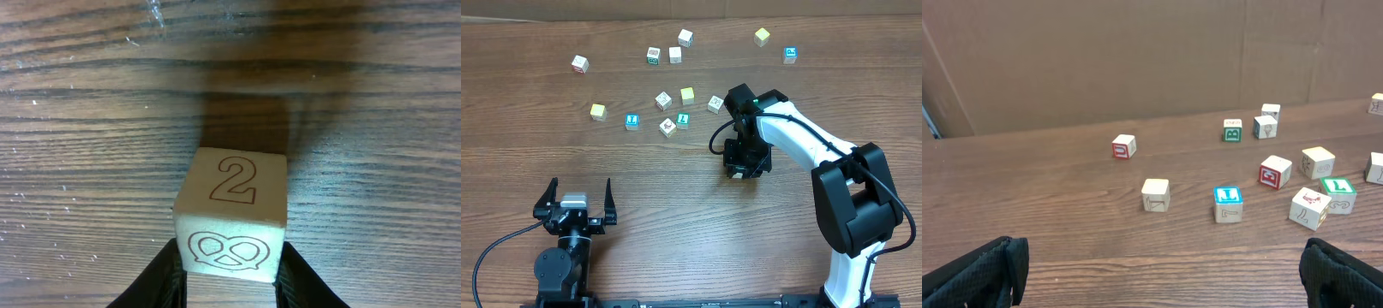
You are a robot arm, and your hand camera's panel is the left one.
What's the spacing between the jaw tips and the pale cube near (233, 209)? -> Around 3 cm, I'd say.
